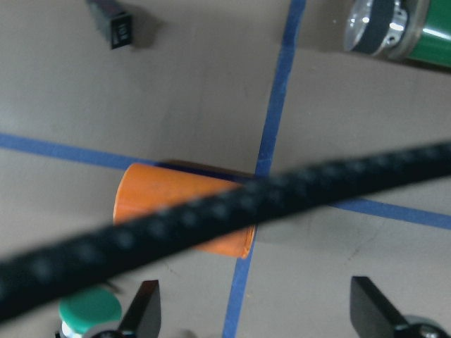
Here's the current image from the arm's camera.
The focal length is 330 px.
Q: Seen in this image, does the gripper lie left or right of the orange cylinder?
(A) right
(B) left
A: A
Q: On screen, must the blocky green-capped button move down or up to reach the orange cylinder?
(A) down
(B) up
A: B
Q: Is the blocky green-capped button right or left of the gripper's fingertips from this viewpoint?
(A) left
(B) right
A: A
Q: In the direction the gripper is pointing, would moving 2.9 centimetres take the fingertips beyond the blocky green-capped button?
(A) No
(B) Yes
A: A
